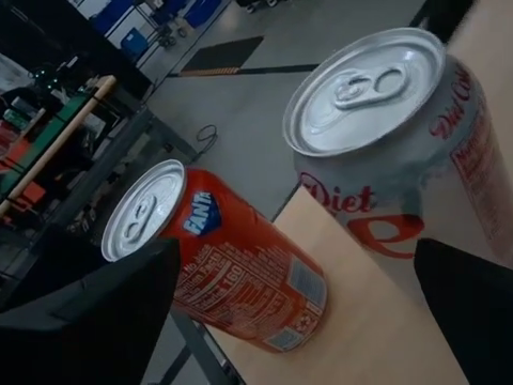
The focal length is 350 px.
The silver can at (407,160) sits 4.3 cm from the gripper's fingertips.
